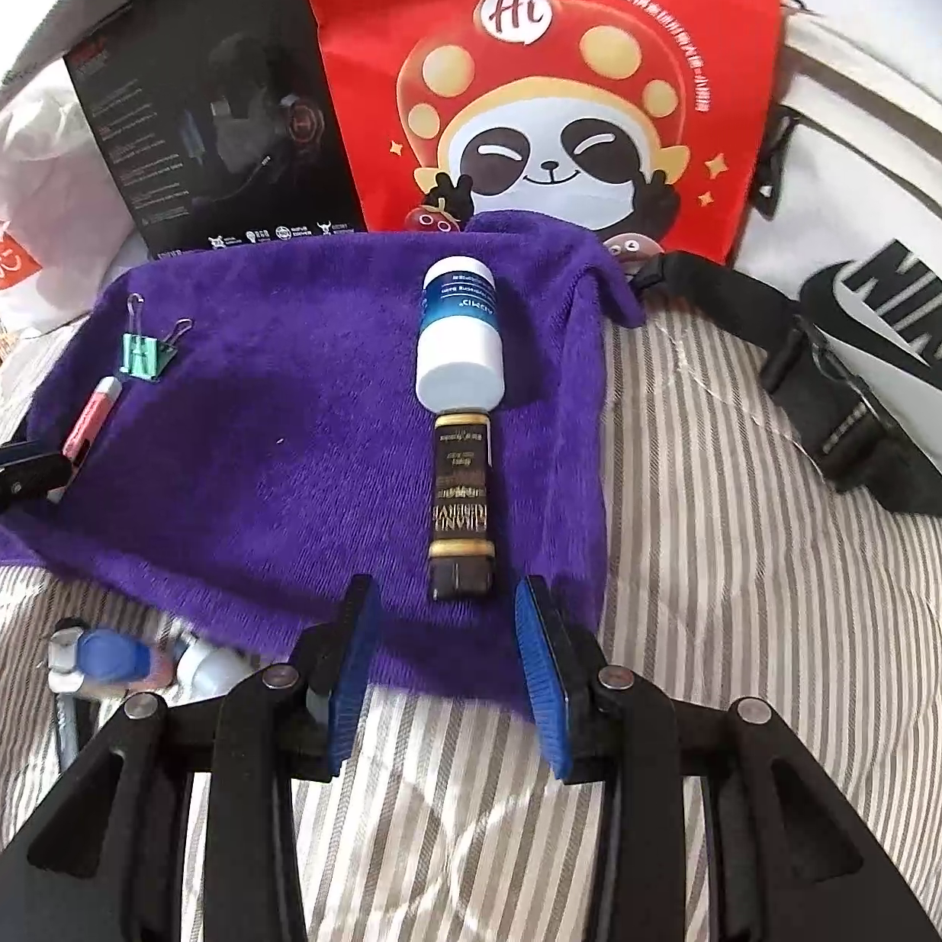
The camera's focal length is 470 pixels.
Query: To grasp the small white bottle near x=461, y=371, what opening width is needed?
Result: 1.3 inches
